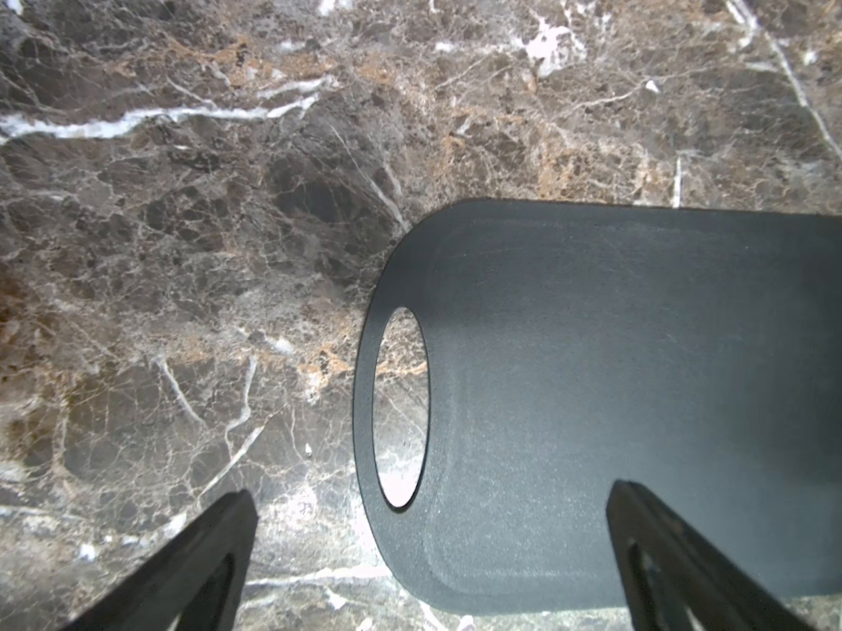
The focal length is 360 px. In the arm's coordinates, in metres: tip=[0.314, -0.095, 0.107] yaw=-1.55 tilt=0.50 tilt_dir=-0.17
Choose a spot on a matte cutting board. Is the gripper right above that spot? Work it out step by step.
Matte cutting board: at (669, 349)
Going straight down, the gripper lands at: (402, 410)
Offset right in the picture ≈ 0.152 m
Offset up in the picture ≈ 0.029 m
Picture right, in the arm's axes = (cos(yaw), sin(yaw)) = (cos(-1.55), sin(-1.55)) = (0.021, -1.000)
Picture up, in the arm's axes = (-sin(yaw), cos(yaw)) = (1.000, 0.021)
Move = offset right * picture right + offset up * picture up = 0.152 * (0.021, -1.000) + 0.029 * (1.000, 0.021) = (0.032, -0.151) m
Target = tip + move = (0.314, -0.095) + (0.032, -0.151) = (0.346, -0.246) m
Distance to move = sqrt(0.032^2 + (-0.151)^2) = 0.154 m
Lined up (within 0.02 m)? 0.154 >= 0.02, so no
